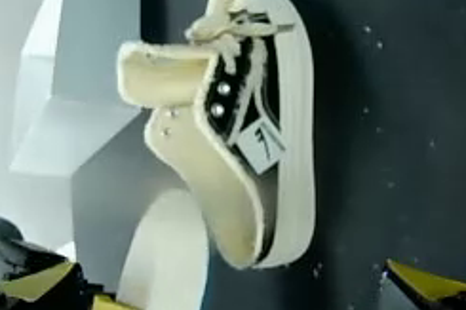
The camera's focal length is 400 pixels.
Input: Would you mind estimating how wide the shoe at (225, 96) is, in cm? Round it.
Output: Approx. 13 cm.
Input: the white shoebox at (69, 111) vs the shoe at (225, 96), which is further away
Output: The white shoebox.
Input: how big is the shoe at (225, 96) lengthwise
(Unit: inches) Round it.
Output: Approx. 8 in.
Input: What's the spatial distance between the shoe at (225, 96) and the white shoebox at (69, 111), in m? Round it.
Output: Approx. 0.35 m.
